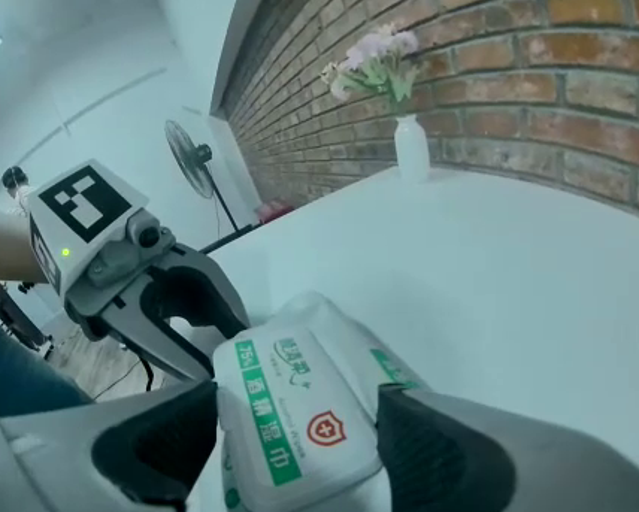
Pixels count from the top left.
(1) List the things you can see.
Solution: wipes pack, grippers, vase, flowers, fan, white table, brick wall
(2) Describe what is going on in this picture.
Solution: Two grippers are at a white and green pack of wipes on a white table, with a vase of flowers by a brick wall and a standing fan in the background.
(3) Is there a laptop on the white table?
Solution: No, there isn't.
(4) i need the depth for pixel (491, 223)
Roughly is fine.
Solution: Roughly 26cm
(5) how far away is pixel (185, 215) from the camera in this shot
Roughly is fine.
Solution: Roughly 232cm
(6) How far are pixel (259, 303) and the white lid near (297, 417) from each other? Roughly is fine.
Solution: Roughly 18cm
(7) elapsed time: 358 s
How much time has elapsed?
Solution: 358 s
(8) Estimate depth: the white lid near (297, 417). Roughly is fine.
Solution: Roughly 9cm
